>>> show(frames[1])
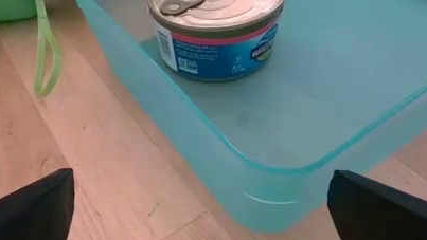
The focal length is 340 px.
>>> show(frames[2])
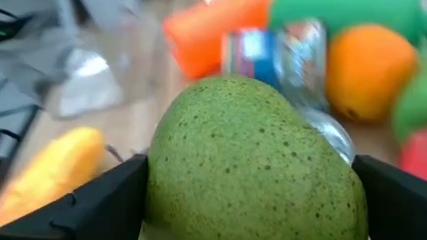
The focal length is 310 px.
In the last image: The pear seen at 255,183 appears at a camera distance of 78 millimeters.
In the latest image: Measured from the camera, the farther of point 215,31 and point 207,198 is point 215,31.
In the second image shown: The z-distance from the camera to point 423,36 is 260 millimeters.
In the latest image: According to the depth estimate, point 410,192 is 74 millimeters from the camera.
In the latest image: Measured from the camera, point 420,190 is 74 millimeters away.
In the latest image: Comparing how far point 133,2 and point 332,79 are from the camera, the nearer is point 332,79.
